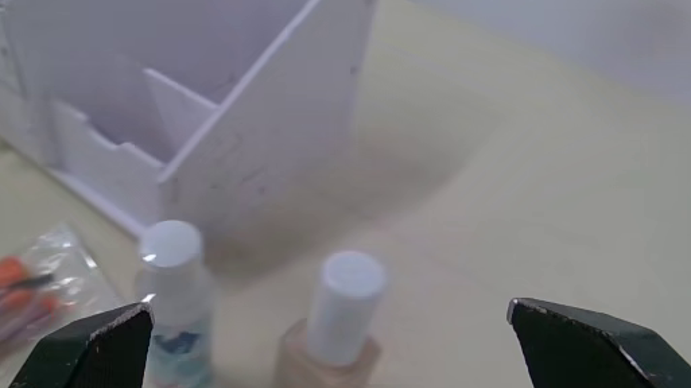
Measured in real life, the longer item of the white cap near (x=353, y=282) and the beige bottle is the beige bottle.
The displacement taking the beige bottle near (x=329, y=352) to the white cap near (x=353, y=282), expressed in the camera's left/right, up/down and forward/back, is 0.7 cm to the right, 2.8 cm up and 2.2 cm back.
